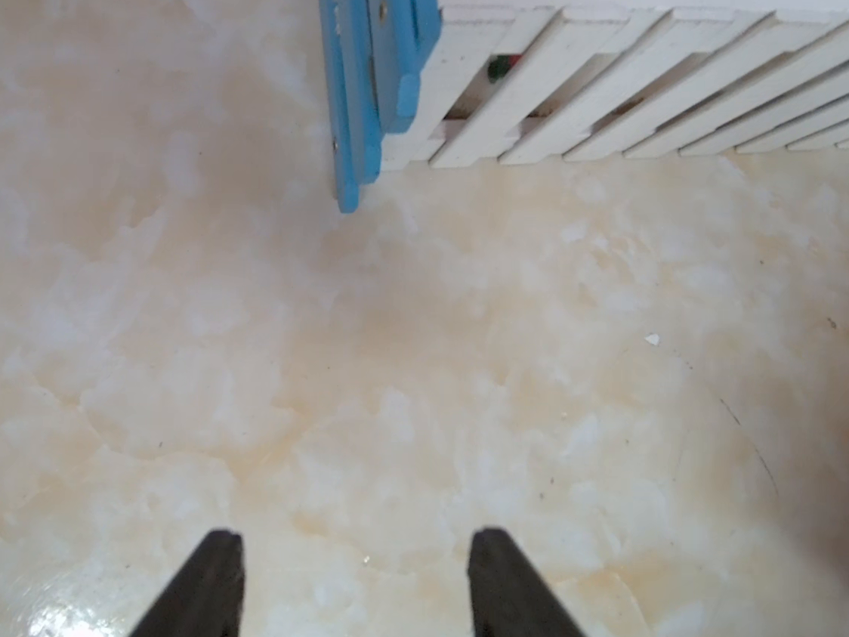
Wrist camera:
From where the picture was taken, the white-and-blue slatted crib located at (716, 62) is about 16 cm away.
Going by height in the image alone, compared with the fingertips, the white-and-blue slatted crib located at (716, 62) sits higher.
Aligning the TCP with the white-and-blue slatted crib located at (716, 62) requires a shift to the right.
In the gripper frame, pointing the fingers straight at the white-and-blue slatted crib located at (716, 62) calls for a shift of 11 cm right and 7 cm up.
